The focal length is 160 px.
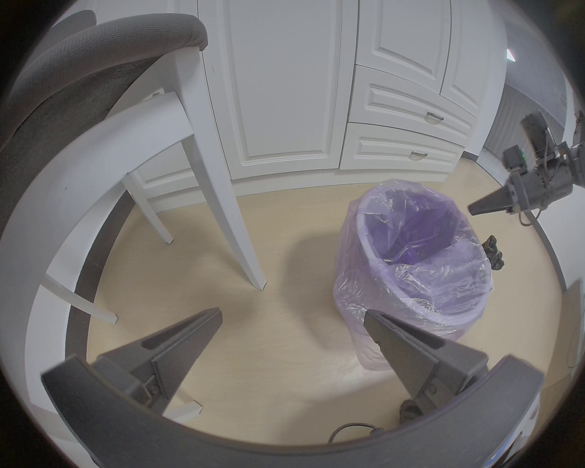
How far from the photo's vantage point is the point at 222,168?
0.484 ft

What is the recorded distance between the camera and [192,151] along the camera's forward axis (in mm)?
117

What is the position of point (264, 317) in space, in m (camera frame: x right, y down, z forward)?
(-0.063, 0.190, 0.330)

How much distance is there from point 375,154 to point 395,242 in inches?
18.19

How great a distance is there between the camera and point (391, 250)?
254 millimetres

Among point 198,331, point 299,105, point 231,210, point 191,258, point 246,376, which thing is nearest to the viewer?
point 198,331

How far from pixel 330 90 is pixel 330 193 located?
1.198 ft

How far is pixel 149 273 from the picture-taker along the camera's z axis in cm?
39.0

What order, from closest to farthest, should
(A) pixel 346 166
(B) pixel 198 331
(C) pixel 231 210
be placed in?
1. (B) pixel 198 331
2. (C) pixel 231 210
3. (A) pixel 346 166

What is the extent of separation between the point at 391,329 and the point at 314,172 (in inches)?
23.30

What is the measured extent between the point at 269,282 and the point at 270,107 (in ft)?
1.565

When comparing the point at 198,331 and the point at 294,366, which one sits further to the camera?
the point at 294,366

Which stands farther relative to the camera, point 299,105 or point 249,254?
point 299,105

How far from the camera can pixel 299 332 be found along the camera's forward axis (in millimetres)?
308

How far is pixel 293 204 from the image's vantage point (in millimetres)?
569

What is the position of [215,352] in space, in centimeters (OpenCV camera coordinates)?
(-16.7, 26.1, 27.4)

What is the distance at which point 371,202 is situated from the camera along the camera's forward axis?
0.682 ft

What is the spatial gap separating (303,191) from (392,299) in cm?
53.9

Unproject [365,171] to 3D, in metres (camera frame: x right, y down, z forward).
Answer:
(0.309, -0.266, 0.607)

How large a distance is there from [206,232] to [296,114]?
469 millimetres

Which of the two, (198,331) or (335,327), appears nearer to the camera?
(198,331)

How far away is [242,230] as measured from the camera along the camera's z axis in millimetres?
219

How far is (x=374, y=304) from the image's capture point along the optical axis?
0.489 ft
